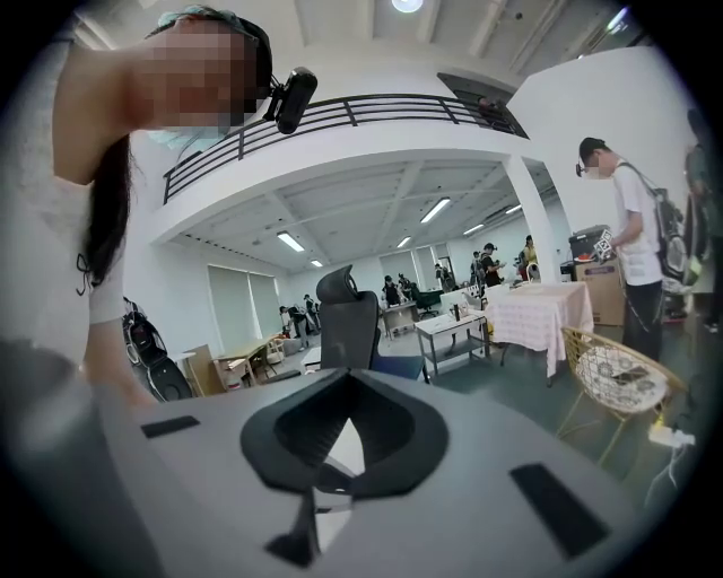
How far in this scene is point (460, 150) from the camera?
149.8 cm

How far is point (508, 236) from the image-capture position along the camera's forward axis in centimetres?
369.6

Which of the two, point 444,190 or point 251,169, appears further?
point 444,190

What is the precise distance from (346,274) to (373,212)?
3.03 m

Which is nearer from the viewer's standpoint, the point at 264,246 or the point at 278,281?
the point at 264,246

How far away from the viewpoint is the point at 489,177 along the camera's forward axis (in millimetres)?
2426

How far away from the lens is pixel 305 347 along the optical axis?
3.87m

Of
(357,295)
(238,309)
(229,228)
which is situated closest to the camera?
(357,295)

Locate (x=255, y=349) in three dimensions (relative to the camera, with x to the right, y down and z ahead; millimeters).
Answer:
(-1713, 1050, 2571)

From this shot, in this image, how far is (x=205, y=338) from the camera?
7.301 ft

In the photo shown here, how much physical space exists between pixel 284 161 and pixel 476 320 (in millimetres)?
2481

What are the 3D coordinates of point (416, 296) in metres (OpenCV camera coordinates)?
(1.390, 0.204, 3.877)

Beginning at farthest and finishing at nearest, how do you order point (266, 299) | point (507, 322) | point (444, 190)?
point (266, 299) → point (444, 190) → point (507, 322)

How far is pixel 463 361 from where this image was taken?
165.3cm

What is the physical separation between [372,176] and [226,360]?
3497 mm

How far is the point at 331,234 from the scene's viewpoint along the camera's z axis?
155.84 inches

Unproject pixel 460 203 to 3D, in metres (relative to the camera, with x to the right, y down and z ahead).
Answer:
(2.505, -2.036, 3.533)

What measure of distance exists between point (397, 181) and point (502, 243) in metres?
3.76

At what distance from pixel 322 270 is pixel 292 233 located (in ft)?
4.47

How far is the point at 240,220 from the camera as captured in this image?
7.628ft

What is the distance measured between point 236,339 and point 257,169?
317.4 cm

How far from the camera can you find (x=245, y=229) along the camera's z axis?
265.4 centimetres

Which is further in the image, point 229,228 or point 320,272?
point 320,272
